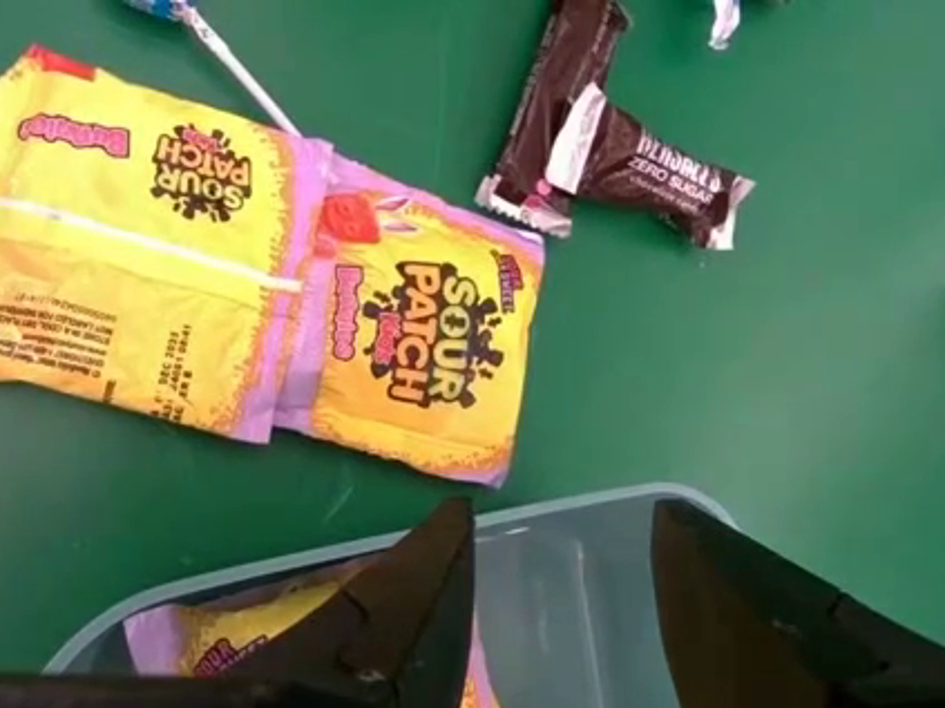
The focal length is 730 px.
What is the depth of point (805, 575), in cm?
7.9
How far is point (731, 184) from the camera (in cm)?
23.5
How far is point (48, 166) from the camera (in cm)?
16.3
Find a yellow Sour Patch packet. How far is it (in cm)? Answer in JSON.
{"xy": [103, 280], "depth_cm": 16.6}
